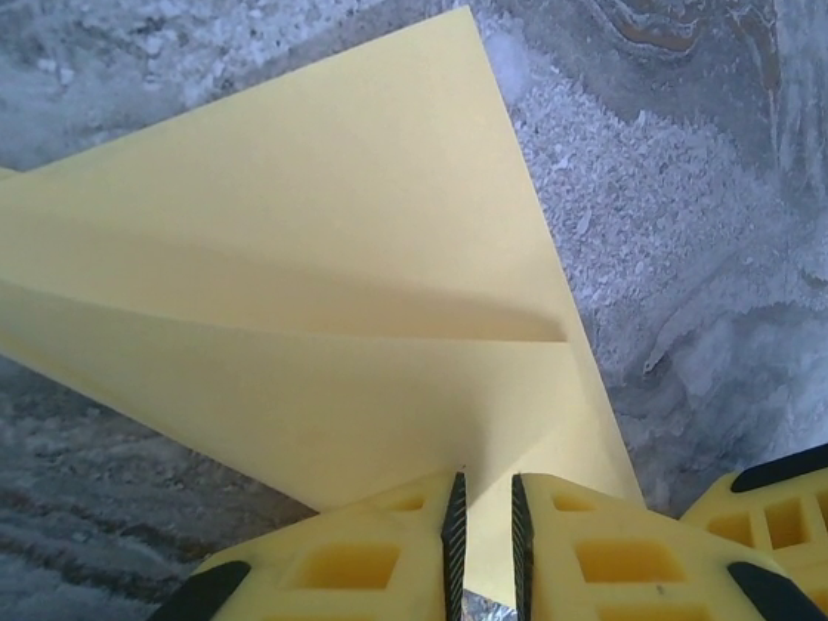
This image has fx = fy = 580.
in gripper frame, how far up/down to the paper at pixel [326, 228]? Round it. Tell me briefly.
It's 4 cm up in the gripper's frame.

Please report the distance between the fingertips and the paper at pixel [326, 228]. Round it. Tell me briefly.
It measures 5 cm.

